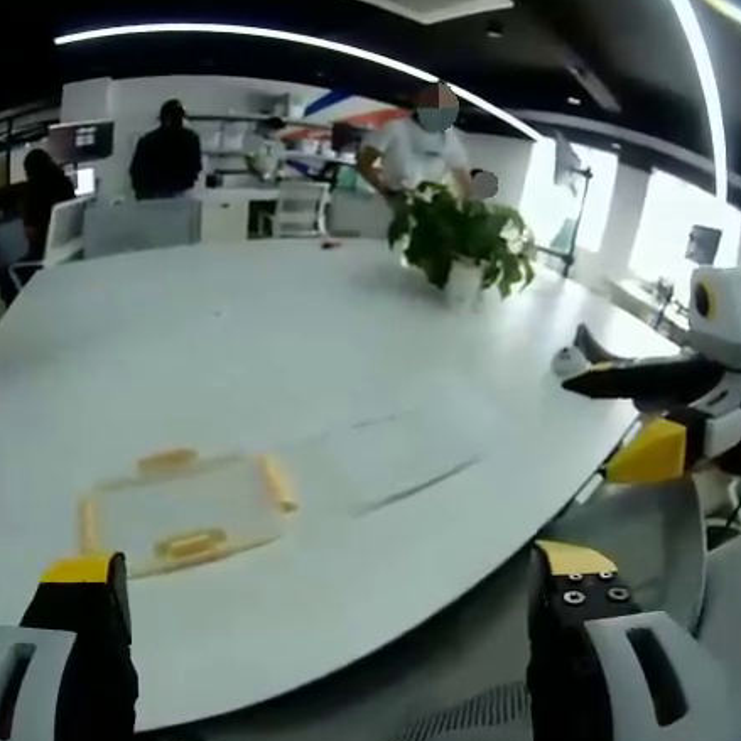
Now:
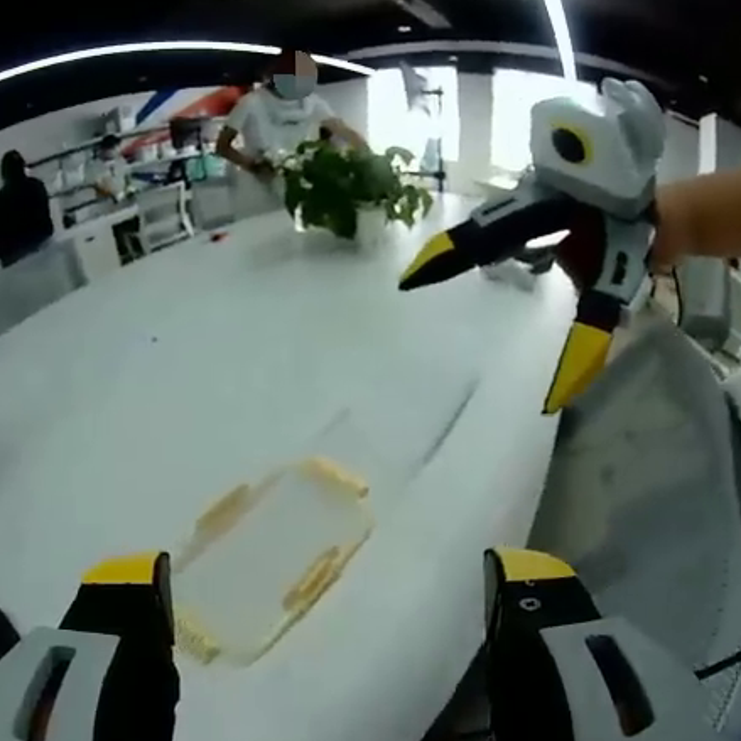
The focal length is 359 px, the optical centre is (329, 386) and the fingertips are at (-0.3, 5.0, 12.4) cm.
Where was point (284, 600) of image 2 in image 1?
[155, 546]
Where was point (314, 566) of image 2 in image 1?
[195, 535]
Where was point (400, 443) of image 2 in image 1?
[358, 482]
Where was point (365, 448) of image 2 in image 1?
[323, 472]
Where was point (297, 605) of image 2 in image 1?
[167, 558]
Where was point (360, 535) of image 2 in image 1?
[262, 538]
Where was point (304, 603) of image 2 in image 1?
[174, 561]
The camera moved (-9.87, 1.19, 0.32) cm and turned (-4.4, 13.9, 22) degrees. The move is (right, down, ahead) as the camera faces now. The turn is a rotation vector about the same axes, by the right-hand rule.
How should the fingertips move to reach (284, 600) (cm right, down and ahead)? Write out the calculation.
In image 1: (155, 546)
Lens distortion: too large to triangulate
Estimated depth ≈ 21.2 cm
Right of the camera ≈ -3.1 cm
Down from the camera ≈ 14.5 cm
From the fingertips = (right, down, depth) − fingertips = (-3.1, 14.5, 21.2) − (-0.3, 5.0, 12.4) = (-2.8, 9.5, 8.8) cm
Between the fingers? no
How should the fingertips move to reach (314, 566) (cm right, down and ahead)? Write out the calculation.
In image 1: (195, 535)
Lens distortion: large, but it mostly cancels out here
With the camera's turn undone = (195, 535) rotated by (4.4, -13.9, -22) degrees = (163, 577)
Shift in x = 163 − 314 = -151 px
Pixels from centre = 163 − 329 = -166 px
Depth = (focal length × move right − pixels from centre × move ahead) / shift = (359 × (-9.87) − (-166) × 0.32) / (-151) = (-3543.33 − (-53.12)) / (-151) = -3490.21 / (-151) = 23.1 cm
Right of the camera ≈ -1.0 cm
Down from the camera ≈ 12.7 cm
From the fingertips = (right, down, depth) − fingertips = (-1.0, 12.7, 23.1) − (-0.3, 5.0, 12.4) = (-0.7, 7.7, 10.7) cm
Between the fingers? no
